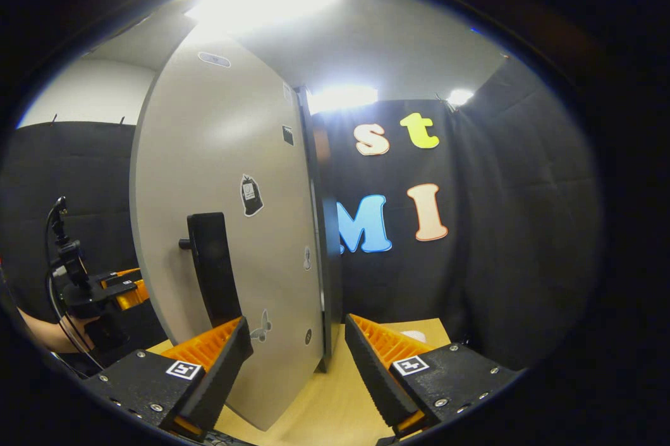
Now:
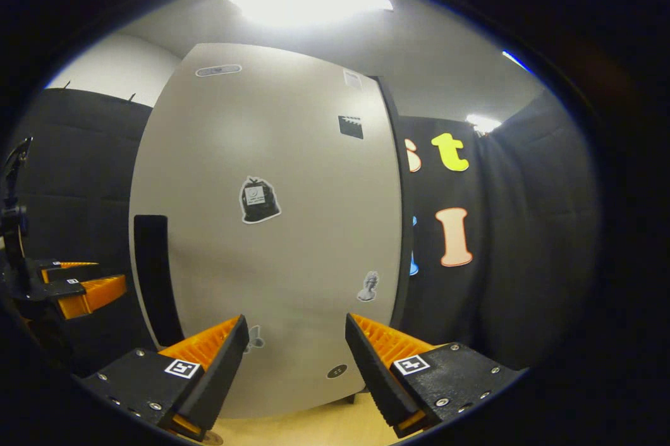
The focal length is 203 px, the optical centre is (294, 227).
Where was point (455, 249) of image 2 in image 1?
[429, 224]
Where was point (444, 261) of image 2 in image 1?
[419, 236]
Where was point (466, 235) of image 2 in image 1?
[440, 210]
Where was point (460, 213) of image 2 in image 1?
[432, 189]
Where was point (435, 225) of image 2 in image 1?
[407, 202]
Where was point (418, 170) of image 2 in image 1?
[386, 151]
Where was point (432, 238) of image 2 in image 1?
[405, 214]
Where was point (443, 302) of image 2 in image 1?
[422, 277]
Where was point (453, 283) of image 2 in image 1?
[430, 257]
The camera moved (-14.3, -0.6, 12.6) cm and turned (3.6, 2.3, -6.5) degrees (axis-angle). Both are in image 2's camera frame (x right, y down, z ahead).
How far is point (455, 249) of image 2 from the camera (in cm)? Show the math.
Same point in image 1: (429, 224)
Lens distortion: too large to triangulate
Depth ≈ 74.5 cm
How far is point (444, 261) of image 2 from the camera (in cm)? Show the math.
Same point in image 1: (419, 236)
Lens distortion: too large to triangulate
Depth ≈ 75.1 cm
